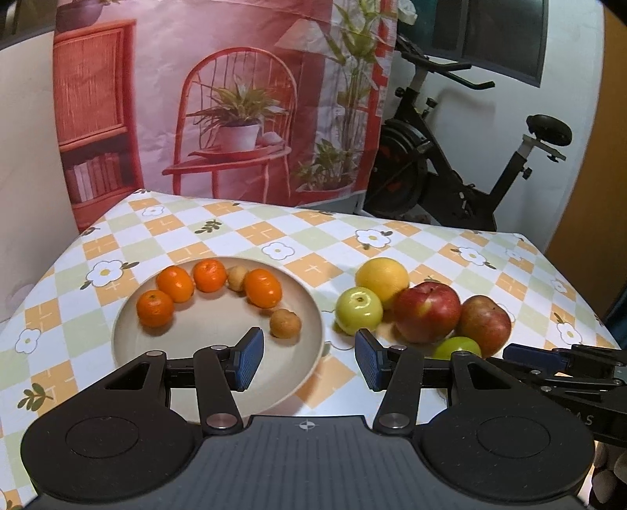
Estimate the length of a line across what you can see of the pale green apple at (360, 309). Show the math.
Actual size ≈ 4.8 cm
Edges: (334, 316), (382, 304)
Apparent size = sqrt((382 - 334)^2 + (316 - 304)^2) = 49 px
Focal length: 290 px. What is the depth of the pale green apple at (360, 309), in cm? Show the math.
Distance = focal length * actual size / apparent size = 290 * 4.8 / 49 = 28.4 cm
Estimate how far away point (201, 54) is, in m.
0.588
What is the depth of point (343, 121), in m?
1.066
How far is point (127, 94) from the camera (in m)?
0.521
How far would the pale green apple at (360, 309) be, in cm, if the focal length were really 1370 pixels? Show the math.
Distance = focal length * actual size / apparent size = 1370 * 4.8 / 49 = 134.2 cm
